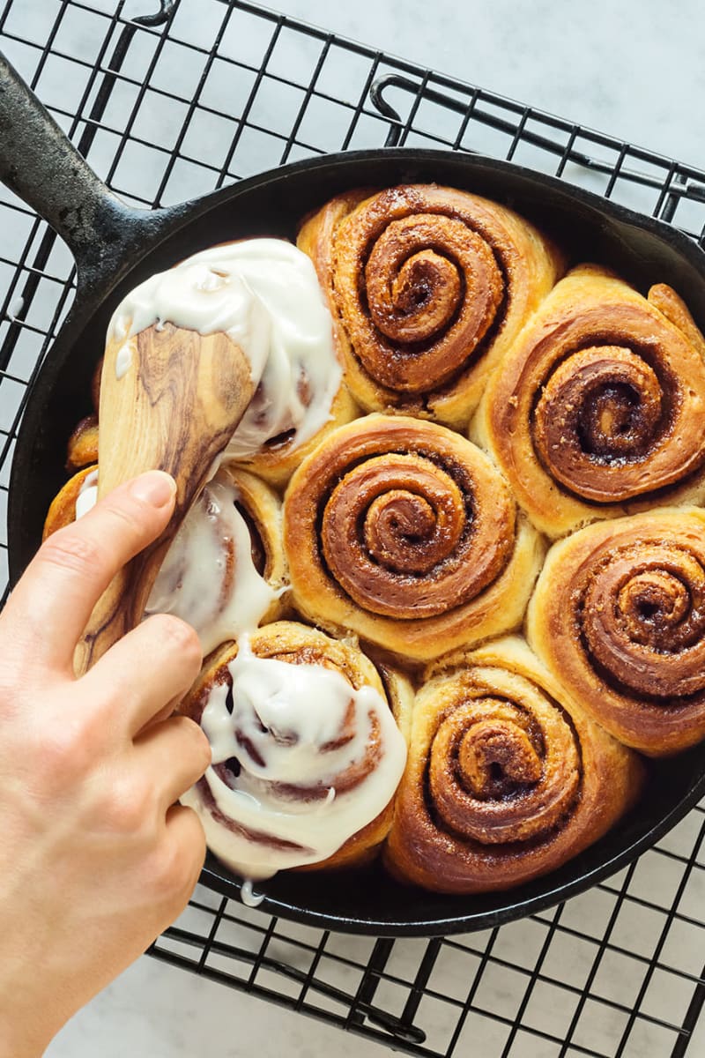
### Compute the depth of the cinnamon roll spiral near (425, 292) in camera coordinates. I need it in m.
0.574m.

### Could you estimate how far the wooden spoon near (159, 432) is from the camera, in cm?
54.1cm.

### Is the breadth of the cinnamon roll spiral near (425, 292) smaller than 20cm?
Yes.

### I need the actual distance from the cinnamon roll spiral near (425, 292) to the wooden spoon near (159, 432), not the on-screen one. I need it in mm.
106mm.

